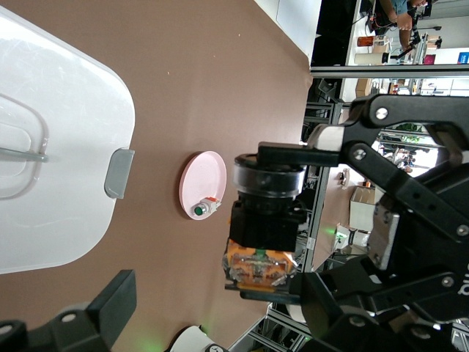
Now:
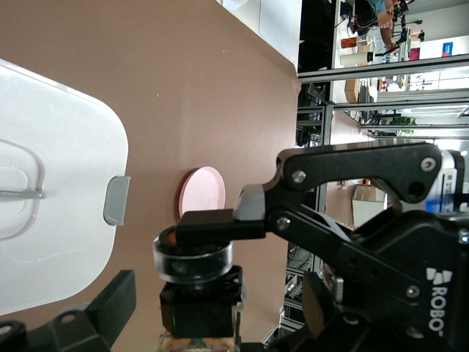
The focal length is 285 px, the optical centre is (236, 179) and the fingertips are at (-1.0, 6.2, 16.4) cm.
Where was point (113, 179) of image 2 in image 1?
[118, 151]
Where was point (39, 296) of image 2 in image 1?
[36, 261]
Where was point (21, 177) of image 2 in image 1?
[25, 138]
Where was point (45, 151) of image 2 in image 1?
[51, 114]
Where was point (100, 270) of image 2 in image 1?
[97, 240]
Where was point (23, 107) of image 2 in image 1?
[32, 66]
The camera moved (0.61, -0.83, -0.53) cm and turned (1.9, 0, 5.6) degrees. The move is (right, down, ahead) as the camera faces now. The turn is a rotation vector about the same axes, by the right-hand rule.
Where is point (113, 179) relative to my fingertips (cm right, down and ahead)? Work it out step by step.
Same point in image 1: (118, 151)
Lens distortion: small
Corrected for the turn = (118, 151) rotated by (-1.9, 0, -5.6) degrees = (117, 172)
Disparity in y = 172 − 179 = -7 px, too small to triangulate
Depth by eye ≈ 35.8 cm
Right of the camera = (x − centre x) × depth / focal length = (113 − 236) × 35.8 / 285 = -15.5 cm
Down from the camera = (y − centre y) × depth / focal length = (179 − 179) × 35.8 / 285 = 0.0 cm
From the fingertips = (right, down, depth) − fingertips = (-15.5, 0.0, 35.8) − (-1.0, 6.2, 16.4) = (-14.5, -6.2, 19.4) cm
Would the fingertips close on that exact spot? no
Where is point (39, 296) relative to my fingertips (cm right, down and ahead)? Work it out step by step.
Same point in image 1: (36, 261)
Lens distortion: small
Corrected for the turn = (36, 261) rotated by (-1.9, 0, -5.6) degrees = (43, 291)
Disparity in y = 291 − 296 = -5 px, too small to triangulate
Depth by eye ≈ 29.9 cm
Right of the camera ≈ -20.9 cm
Down from the camera ≈ 12.5 cm
From the fingertips = (right, down, depth) − fingertips = (-20.9, 12.5, 29.9) − (-1.0, 6.2, 16.4) = (-19.9, 6.3, 13.5) cm
Would the fingertips close on that exact spot? no
